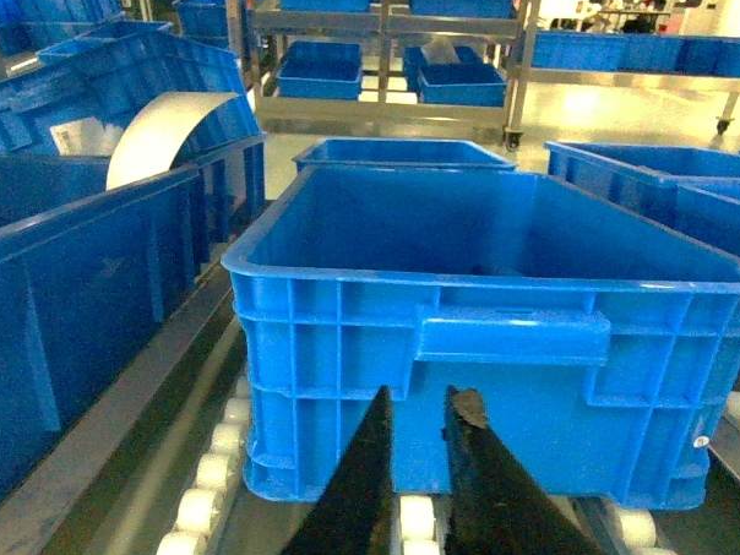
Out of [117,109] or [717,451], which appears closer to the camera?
[717,451]

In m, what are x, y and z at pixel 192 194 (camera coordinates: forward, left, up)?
(0.647, 0.229, 0.108)

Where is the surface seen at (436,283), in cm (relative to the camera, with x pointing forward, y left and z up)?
(25.3, -3.4, -0.3)

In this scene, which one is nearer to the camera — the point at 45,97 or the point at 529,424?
the point at 529,424

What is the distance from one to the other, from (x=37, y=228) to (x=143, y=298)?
19.5 cm

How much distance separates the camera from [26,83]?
0.64m

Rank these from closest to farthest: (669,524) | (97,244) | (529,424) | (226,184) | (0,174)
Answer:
(529,424) < (669,524) < (97,244) < (0,174) < (226,184)

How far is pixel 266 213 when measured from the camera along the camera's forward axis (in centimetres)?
38.3

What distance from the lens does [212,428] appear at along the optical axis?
0.41 meters

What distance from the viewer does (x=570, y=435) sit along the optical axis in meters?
0.30

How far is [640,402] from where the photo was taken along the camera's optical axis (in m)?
0.29

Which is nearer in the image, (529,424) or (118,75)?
(529,424)

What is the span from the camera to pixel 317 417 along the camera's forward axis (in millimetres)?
296

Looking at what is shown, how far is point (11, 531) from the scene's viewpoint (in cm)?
27.2

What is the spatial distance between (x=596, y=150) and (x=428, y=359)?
965mm

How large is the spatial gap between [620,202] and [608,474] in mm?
546

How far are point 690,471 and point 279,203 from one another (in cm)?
35.7

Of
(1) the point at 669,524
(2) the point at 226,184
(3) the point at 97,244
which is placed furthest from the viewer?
(2) the point at 226,184

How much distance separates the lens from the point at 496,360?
10.17 inches

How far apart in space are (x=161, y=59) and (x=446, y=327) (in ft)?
1.95

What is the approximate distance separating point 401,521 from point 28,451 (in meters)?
0.26

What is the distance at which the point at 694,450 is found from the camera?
31.1cm

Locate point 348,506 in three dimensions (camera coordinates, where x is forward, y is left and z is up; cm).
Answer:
(6.6, 0.3, -3.1)
